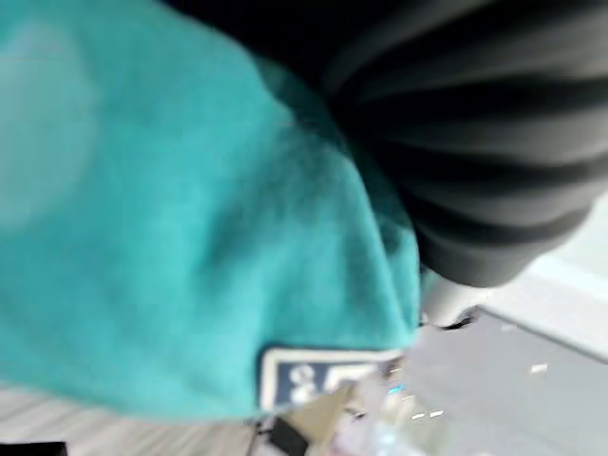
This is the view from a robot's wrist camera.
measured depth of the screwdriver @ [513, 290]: Screwdriver not visible
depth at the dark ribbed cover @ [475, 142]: 2.2 inches
